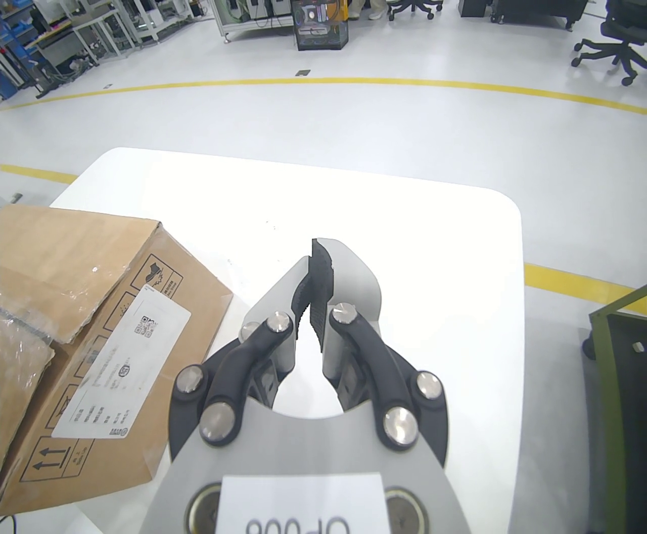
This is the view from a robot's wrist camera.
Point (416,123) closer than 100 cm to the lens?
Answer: no
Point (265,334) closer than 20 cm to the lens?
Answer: yes
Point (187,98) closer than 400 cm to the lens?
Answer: yes
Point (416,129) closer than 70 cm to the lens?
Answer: no
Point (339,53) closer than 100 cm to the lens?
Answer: no
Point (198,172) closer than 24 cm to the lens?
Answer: no
